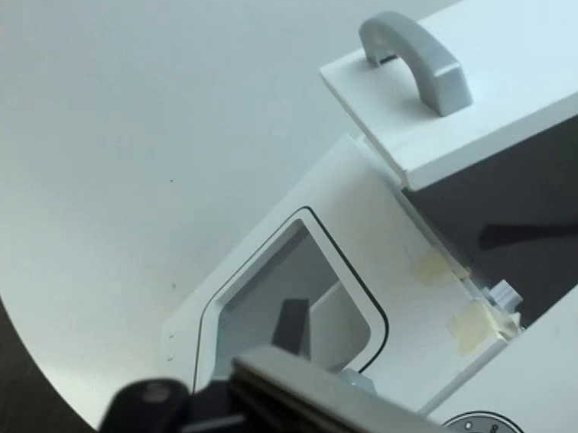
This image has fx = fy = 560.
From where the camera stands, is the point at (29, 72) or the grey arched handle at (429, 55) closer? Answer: The grey arched handle at (429, 55).
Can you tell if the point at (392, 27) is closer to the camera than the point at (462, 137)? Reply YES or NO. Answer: NO.
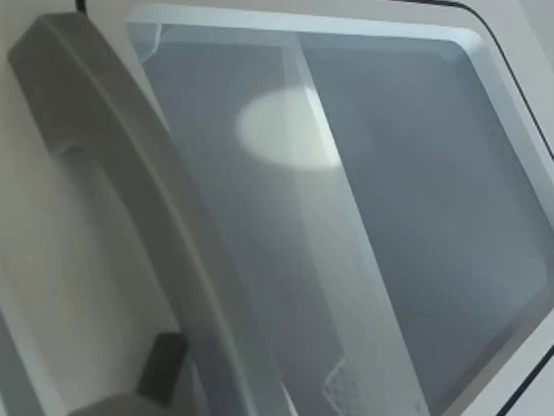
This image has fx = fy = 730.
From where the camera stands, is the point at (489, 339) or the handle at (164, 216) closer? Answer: The handle at (164, 216).
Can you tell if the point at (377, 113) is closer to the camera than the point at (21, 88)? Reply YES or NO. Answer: NO.
